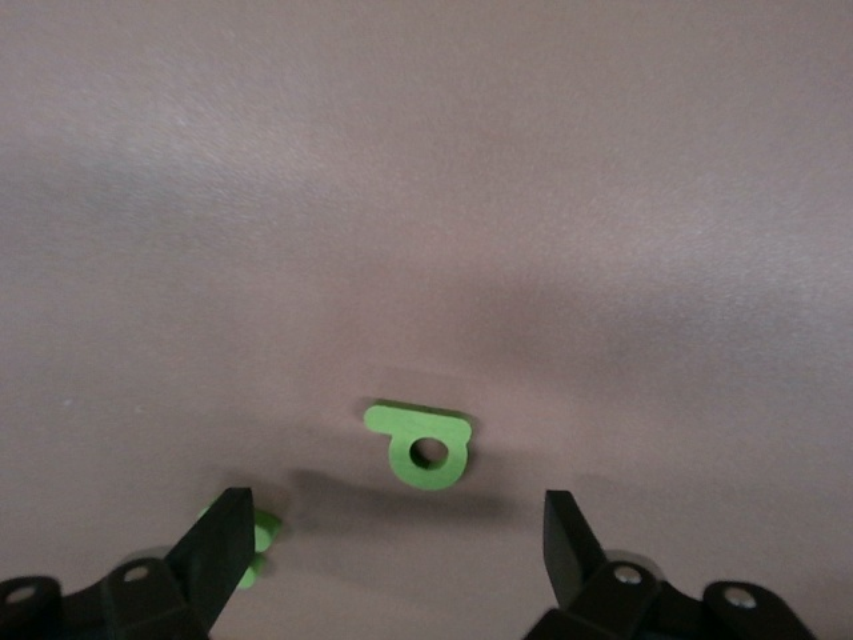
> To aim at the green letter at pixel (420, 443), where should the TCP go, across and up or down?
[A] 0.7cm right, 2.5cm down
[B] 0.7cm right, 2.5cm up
B
